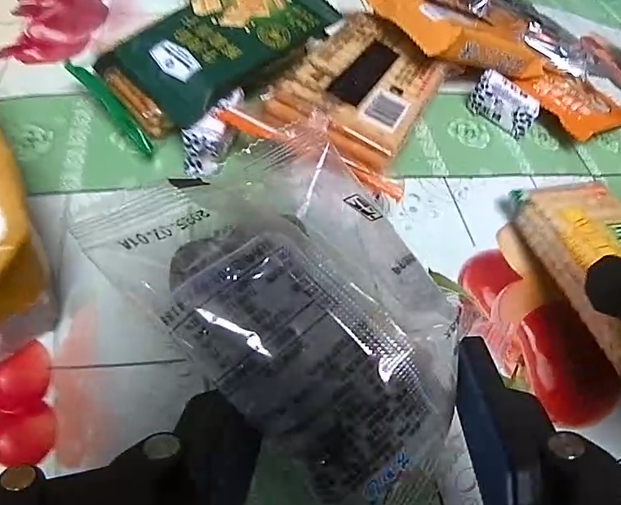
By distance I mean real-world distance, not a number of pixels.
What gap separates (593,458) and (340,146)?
0.134 m

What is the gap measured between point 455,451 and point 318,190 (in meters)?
0.092

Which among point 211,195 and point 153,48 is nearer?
point 211,195

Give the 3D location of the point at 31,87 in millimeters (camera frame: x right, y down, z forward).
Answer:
(-132, -73, 198)

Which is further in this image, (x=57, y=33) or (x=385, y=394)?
(x=57, y=33)

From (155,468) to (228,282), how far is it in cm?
3.7

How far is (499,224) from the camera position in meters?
0.201

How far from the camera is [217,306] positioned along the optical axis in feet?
0.302

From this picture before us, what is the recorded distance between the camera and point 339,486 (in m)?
0.092

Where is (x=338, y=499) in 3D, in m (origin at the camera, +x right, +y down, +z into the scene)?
(0.005, 0.050, 0.093)

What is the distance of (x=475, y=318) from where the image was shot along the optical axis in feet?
0.566

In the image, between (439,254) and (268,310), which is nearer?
(268,310)

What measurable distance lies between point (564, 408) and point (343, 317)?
0.113 meters

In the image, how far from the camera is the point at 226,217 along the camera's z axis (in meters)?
0.101

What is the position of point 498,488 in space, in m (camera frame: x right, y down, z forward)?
(0.031, 0.041, 0.075)

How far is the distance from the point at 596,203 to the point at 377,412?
0.149 metres

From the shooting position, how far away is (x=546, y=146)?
24.1 cm

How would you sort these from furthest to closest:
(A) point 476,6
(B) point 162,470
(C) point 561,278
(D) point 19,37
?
(A) point 476,6, (D) point 19,37, (C) point 561,278, (B) point 162,470

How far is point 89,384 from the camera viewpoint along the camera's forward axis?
13.6 cm

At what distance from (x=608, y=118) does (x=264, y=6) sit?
206 millimetres

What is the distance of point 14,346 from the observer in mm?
131

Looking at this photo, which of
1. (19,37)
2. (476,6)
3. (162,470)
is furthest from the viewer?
(476,6)

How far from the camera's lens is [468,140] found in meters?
0.230
